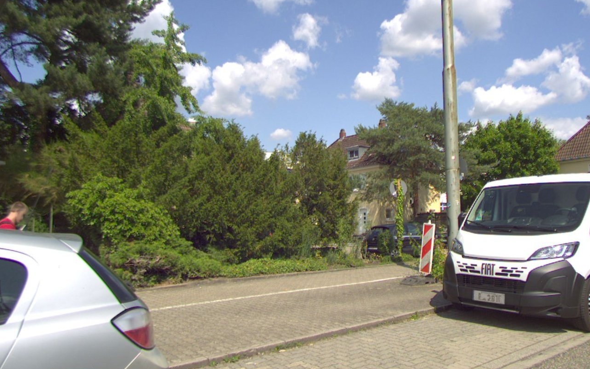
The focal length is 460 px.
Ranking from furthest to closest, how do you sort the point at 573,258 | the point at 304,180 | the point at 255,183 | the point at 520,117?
the point at 520,117 > the point at 304,180 > the point at 255,183 > the point at 573,258

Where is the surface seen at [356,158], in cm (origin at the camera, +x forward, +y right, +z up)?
(4144, 553, 227)

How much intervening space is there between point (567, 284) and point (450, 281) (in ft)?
4.95

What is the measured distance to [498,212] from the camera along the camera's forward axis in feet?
26.8

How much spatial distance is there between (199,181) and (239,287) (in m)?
4.03

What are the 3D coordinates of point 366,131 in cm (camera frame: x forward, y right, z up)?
(3469, 539, 381)

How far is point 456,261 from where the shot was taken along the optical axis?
662 centimetres

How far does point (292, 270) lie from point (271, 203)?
2655 millimetres

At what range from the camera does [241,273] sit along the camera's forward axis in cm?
1061

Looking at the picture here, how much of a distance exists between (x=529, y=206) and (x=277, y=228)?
23.3 ft

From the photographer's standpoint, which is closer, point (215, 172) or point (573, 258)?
point (573, 258)

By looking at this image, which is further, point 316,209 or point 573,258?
point 316,209

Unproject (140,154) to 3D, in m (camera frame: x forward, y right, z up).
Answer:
(11.81, -3.93, 0.72)

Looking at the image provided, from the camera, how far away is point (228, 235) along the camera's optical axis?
12.9 metres

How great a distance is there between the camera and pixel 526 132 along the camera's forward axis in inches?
1451

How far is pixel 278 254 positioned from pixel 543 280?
29.1 ft

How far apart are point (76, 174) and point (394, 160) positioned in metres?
27.8

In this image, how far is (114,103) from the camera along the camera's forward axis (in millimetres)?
16912

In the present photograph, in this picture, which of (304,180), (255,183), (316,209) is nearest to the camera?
(255,183)

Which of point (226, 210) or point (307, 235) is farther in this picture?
point (307, 235)

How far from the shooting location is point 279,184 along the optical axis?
48.3 ft

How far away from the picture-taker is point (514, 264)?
5.96 metres

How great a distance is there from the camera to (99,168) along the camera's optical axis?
34.8 feet
